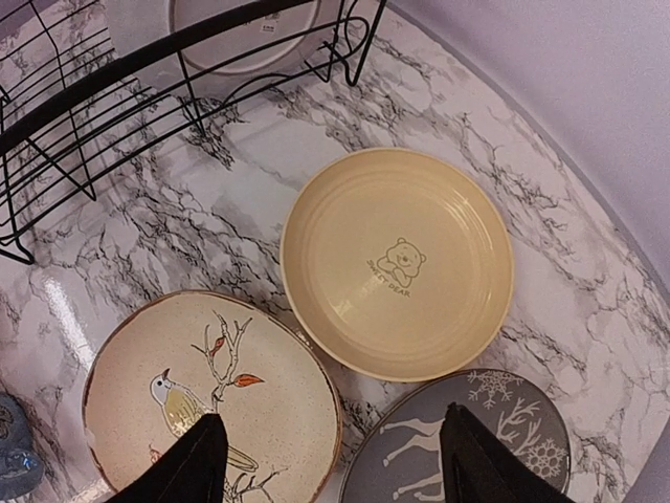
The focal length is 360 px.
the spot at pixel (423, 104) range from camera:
37 centimeters
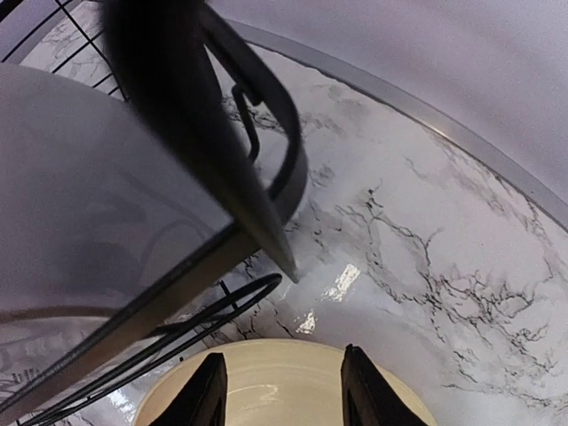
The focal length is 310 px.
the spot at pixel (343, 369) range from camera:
9 centimeters
